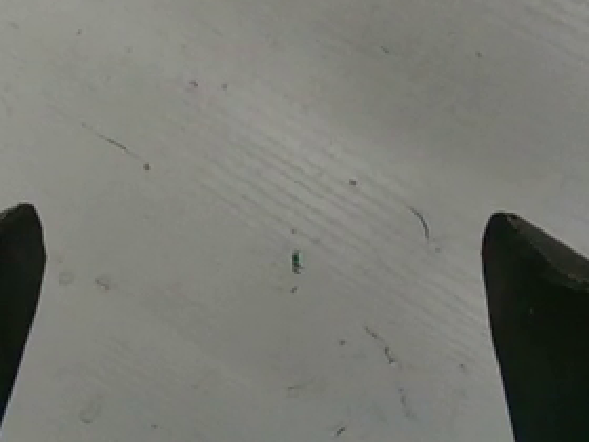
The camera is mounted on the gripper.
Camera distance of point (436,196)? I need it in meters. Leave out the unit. 0.270
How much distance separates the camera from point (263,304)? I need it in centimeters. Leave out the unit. 29.4
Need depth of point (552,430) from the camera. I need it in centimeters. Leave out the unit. 11.4
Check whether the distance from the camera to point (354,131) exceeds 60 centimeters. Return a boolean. False
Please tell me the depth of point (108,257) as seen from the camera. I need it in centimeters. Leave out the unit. 30.3
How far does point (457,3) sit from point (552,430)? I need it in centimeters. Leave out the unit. 16.9
